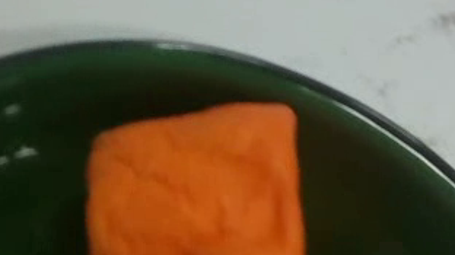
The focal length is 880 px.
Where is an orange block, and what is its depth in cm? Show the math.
Location: (194, 216)
Edges: (89, 234), (304, 234)
Apparent size = 304 - 89 = 215 px
True size ≈ 4.5 cm
Distance = focal length · true size / apparent size = 880 · 4.5 / 215 = 18.4 cm
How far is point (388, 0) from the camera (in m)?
0.26
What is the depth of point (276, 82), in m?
0.23
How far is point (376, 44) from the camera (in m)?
0.25
